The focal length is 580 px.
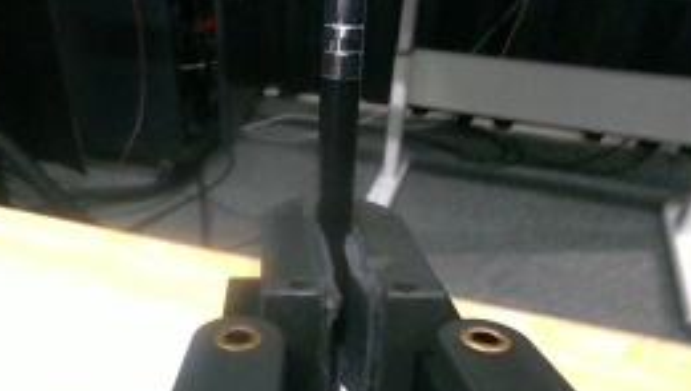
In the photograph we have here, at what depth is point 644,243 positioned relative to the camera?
1.631 m

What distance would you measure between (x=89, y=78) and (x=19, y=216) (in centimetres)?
112.1

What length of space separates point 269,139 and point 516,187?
0.807m

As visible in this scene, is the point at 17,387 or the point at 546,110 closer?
the point at 17,387

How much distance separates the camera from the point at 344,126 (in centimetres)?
9.7

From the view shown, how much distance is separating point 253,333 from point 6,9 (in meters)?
1.526

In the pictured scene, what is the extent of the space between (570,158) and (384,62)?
27.49 inches

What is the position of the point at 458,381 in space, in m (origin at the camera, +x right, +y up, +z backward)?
(0.012, -0.021, -0.065)

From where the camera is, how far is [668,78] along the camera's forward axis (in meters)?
1.467

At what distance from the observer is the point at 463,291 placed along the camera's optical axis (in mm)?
1412

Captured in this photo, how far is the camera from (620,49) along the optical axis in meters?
1.757

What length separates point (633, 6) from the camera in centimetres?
168.9

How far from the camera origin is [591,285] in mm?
1465

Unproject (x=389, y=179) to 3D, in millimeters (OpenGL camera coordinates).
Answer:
(123, 45, -1738)

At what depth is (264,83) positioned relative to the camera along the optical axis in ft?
7.296

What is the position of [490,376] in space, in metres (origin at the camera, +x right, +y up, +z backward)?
(0.016, -0.020, -0.064)

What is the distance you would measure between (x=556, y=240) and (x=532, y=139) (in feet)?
1.995

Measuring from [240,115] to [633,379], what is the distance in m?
1.756

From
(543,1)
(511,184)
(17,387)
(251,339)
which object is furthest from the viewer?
(511,184)

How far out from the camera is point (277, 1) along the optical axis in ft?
6.647

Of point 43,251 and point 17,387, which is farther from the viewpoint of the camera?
point 43,251

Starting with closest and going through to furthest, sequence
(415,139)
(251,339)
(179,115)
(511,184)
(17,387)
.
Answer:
(251,339)
(17,387)
(179,115)
(511,184)
(415,139)

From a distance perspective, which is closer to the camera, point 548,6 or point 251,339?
point 251,339
